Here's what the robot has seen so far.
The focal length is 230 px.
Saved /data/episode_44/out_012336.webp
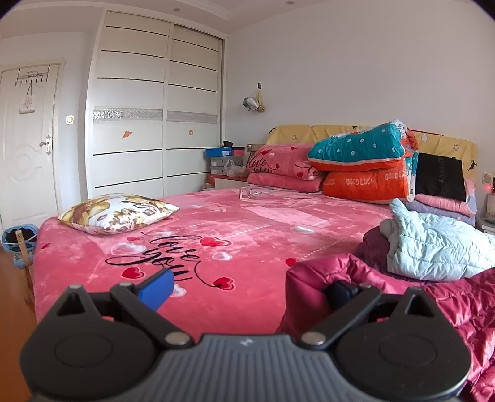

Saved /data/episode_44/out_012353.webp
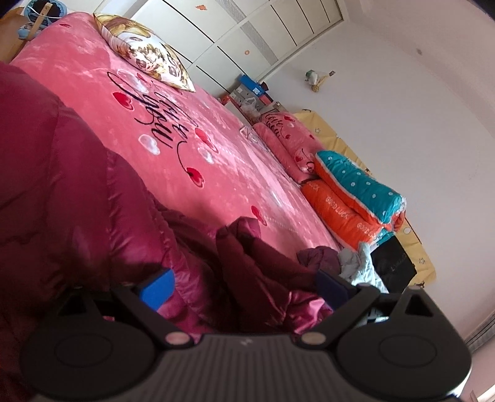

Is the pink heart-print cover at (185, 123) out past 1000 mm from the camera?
no

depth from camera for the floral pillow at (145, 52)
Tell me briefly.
Looks like 449 mm.

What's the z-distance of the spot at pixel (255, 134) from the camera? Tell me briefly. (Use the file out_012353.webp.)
1658 mm or so.

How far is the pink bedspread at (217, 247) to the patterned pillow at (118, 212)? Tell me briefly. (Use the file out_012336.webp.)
Straight line: 339 mm.

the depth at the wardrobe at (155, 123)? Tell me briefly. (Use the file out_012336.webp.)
Roughly 2150 mm.

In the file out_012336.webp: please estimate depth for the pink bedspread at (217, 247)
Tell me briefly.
The depth is 618 mm.

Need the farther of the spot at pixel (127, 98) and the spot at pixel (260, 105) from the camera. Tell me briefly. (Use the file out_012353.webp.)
Looks like the spot at pixel (260, 105).

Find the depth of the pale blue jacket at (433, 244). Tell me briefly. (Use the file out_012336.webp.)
338 mm or so.

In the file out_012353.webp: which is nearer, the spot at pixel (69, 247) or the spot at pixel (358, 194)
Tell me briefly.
Should be the spot at pixel (69, 247).

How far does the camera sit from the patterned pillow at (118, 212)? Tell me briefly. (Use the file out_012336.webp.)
Roughly 646 mm from the viewpoint.

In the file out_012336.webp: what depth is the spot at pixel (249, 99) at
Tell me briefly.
Around 2233 mm.

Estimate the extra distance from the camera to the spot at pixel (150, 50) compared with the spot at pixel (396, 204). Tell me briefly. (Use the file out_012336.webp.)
1395 mm.

